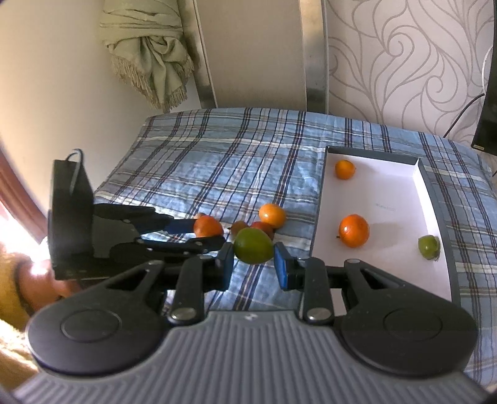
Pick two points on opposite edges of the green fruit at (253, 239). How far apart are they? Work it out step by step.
Real size ~ 2.3 cm
Endpoints: (253, 227), (253, 263)
Apparent size = 263 - 227 = 36 px
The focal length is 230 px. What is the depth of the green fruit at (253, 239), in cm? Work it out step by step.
Depth = focal length * real size / apparent size = 230 * 2.3 / 36 = 14.7 cm
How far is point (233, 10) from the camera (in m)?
0.471
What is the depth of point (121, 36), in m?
0.434
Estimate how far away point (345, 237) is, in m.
0.255
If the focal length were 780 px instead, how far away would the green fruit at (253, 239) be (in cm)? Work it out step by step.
Depth = focal length * real size / apparent size = 780 * 2.3 / 36 = 49.8 cm
